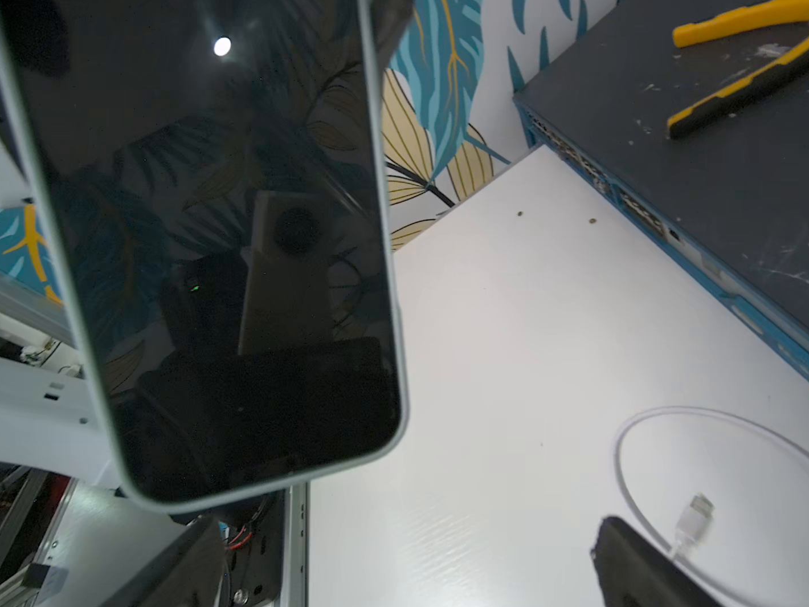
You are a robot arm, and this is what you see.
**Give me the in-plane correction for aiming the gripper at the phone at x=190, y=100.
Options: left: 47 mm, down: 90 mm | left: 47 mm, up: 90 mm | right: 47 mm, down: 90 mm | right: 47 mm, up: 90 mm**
left: 47 mm, up: 90 mm

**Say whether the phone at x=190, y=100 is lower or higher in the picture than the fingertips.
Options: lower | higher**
higher

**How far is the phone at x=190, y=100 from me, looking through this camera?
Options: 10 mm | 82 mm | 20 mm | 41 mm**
82 mm

